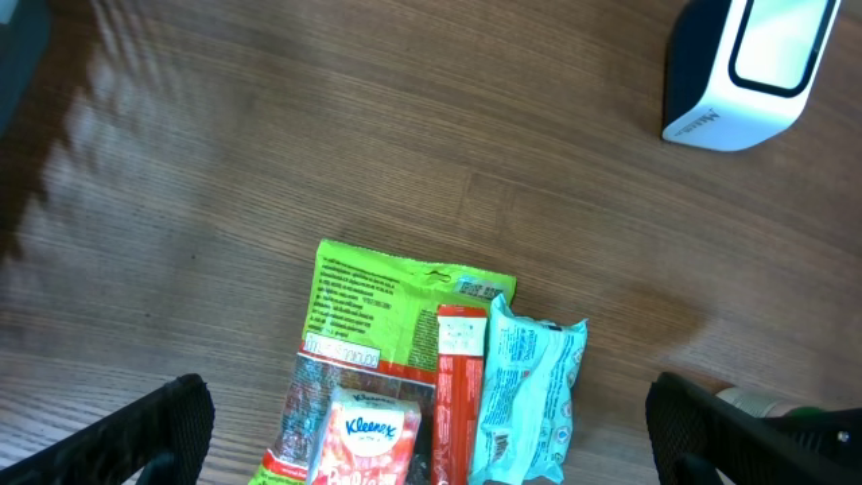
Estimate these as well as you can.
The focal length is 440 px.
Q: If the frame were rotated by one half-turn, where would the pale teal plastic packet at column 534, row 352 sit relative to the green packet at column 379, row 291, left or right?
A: Left.
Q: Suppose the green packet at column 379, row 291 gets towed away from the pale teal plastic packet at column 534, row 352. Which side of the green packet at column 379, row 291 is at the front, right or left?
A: Left.
